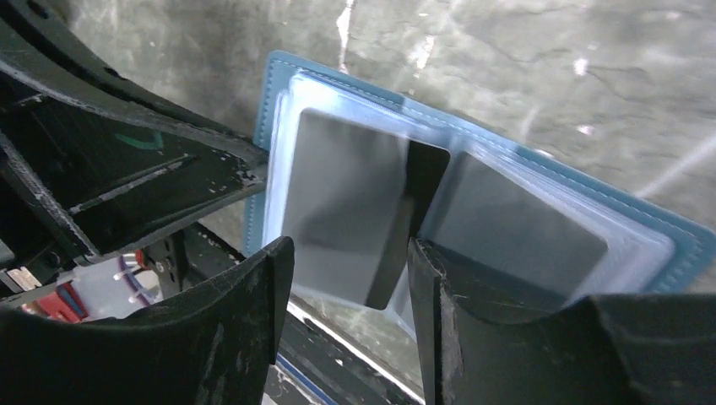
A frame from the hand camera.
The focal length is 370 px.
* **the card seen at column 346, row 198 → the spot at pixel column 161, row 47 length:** 169 millimetres
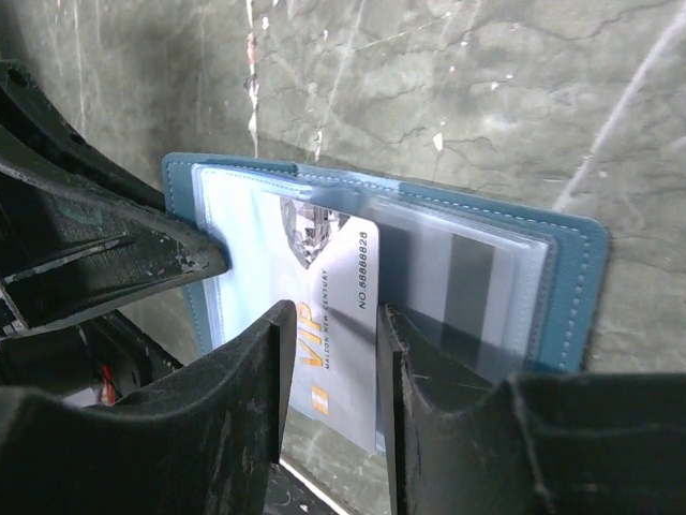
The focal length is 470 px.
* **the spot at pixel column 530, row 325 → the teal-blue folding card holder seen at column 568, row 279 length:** 15 millimetres
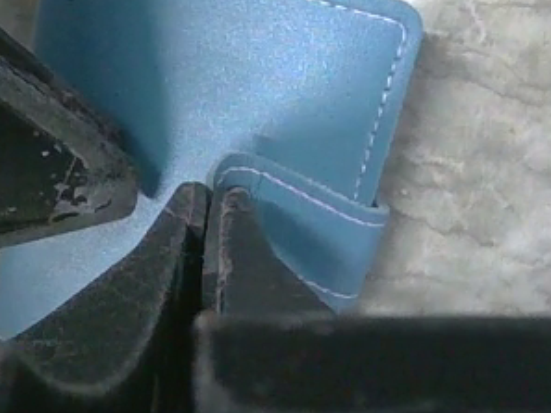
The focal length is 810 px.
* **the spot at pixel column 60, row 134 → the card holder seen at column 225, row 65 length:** 34 millimetres
